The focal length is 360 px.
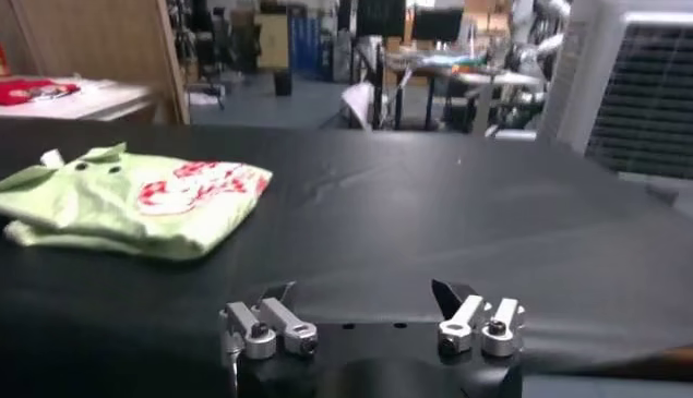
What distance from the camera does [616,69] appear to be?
3.388 feet

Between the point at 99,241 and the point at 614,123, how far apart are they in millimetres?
1304

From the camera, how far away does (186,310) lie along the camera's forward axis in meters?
0.300

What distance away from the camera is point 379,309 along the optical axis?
1.030ft

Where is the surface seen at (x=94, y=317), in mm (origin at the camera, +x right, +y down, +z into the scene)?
(-204, 96, 289)

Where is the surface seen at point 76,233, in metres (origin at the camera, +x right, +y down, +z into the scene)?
(-0.286, 0.037, 0.380)

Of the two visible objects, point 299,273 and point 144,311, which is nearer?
point 144,311

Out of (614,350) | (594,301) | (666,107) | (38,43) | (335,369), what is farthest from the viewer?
(38,43)

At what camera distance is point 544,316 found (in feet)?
1.040

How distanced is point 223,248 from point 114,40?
5.048 feet

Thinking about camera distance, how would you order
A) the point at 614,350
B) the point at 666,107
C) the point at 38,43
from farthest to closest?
the point at 38,43 → the point at 666,107 → the point at 614,350

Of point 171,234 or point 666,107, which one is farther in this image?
point 666,107

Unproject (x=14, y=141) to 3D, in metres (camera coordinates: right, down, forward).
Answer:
(-0.626, -0.109, 0.679)

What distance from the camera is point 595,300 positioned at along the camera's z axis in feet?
1.112

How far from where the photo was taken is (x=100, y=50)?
4.877 feet

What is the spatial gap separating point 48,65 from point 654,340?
199.5cm

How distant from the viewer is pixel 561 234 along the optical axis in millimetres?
449

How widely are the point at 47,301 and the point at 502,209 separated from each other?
521 millimetres

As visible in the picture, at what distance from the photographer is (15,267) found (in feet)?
1.120

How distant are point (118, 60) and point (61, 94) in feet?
1.486

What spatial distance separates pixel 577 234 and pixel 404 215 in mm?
220

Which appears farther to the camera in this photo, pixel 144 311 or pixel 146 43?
pixel 146 43

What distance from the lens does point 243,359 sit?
0.136m
